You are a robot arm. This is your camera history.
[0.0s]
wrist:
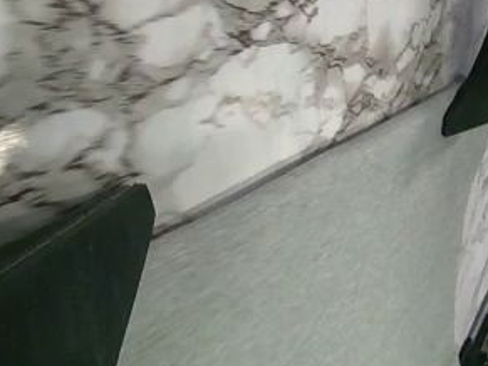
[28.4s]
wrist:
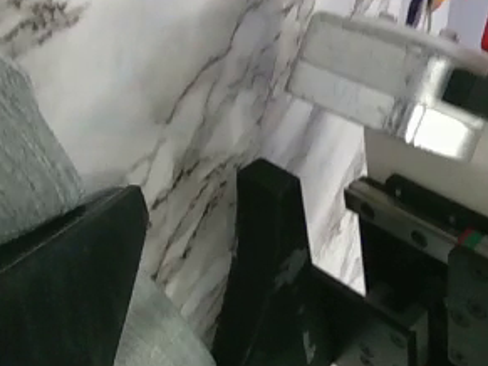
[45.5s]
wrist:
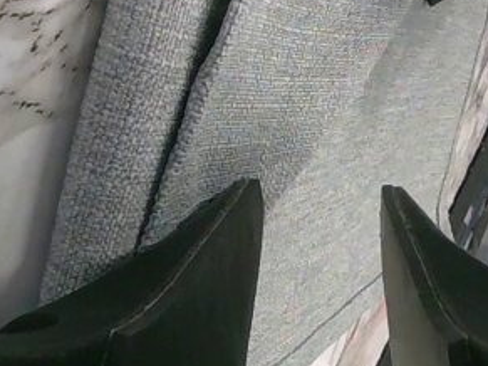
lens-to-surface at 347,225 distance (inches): 9
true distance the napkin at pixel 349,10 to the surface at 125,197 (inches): 3
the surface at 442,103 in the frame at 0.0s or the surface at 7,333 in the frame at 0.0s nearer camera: surface at 7,333 in the frame at 0.0s
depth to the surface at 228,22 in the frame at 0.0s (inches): 7
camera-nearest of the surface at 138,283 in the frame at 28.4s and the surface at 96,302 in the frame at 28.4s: surface at 96,302 in the frame at 28.4s
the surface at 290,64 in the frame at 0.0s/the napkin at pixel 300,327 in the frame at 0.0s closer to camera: surface at 290,64 in the frame at 0.0s
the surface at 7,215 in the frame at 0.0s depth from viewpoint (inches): 5
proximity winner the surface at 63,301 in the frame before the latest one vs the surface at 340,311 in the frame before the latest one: surface at 63,301 in the frame before the latest one
